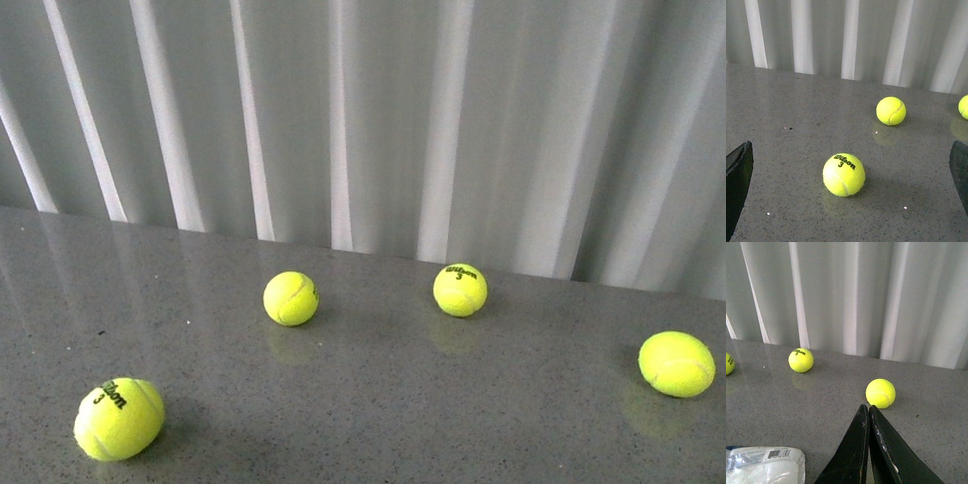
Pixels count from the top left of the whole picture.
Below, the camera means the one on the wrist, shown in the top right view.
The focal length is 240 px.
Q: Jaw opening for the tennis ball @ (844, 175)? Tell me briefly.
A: My estimate is 68mm.
